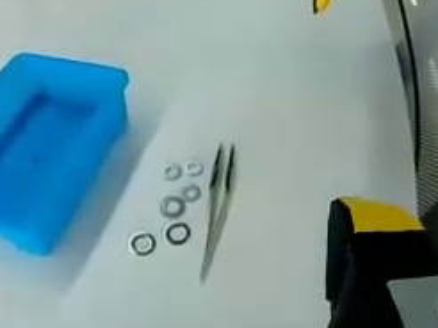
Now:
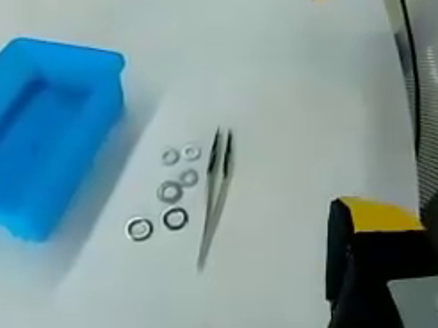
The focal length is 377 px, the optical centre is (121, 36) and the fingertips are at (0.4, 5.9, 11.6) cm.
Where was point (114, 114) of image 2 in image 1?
[117, 130]
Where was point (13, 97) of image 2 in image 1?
[17, 112]
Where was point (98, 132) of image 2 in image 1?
[101, 148]
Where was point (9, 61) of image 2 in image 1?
[13, 76]
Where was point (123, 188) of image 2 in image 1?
[127, 203]
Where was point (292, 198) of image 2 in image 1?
[294, 209]
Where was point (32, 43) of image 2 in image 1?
[36, 59]
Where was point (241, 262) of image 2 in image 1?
[242, 274]
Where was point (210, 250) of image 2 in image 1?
[213, 262]
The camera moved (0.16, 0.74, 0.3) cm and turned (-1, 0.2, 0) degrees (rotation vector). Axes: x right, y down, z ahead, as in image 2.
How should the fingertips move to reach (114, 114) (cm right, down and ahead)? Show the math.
Same point in image 1: (117, 130)
Lens distortion: small
Corrected for the turn = (117, 130) rotated by (1, -0.2, 0) degrees = (116, 123)
Shift in y = 123 - 114 = 9 px, too small to triangulate
Depth ≈ 31.9 cm
Right of the camera ≈ -0.6 cm
Down from the camera ≈ 6.8 cm
From the fingertips = (right, down, depth) - fingertips = (-0.6, 6.8, 31.9) - (0.4, 5.9, 11.6) = (-1.0, 0.9, 20.3) cm
If I closed now, would that point be between the fingertips? no
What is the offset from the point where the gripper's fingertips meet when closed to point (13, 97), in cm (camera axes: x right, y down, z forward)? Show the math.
Same point in image 1: (17, 112)
Lens distortion: small
Corrected for the turn = (17, 112) rotated by (1, -0.2, 0) degrees = (16, 105)
Shift in y = 105 - 97 = 8 px, too small to triangulate
Depth ≈ 35.5 cm
Right of the camera ≈ -10.6 cm
Down from the camera ≈ 6.0 cm
From the fingertips = (right, down, depth) - fingertips = (-10.6, 6.0, 35.5) - (0.4, 5.9, 11.6) = (-11.0, 0.1, 23.9) cm
If I closed now, would that point be between the fingertips? no
